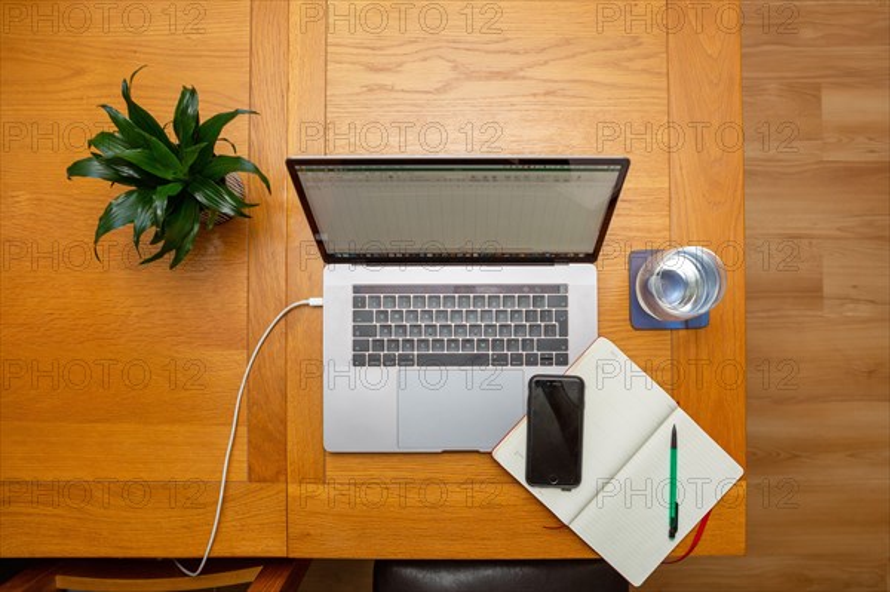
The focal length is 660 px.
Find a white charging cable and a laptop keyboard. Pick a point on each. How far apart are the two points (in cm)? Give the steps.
White charging cable: at (233, 429), depth ≈ 82.4 cm
Laptop keyboard: at (460, 325), depth ≈ 81.9 cm
Gap in the image plane ≈ 31.3 cm
Depth gap = 82.4 - 81.9 = 0.5 cm
Distance = sqrt(gap in the image plane^2 + depth gap^2) = sqrt(31.3^2 + 0.5^2) = 31.3 cm
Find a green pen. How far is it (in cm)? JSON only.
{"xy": [672, 488], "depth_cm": 79.6}
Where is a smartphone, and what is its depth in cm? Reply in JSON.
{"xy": [555, 431], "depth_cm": 80.0}
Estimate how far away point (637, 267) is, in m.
0.833
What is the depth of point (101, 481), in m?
0.822
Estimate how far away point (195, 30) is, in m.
0.848
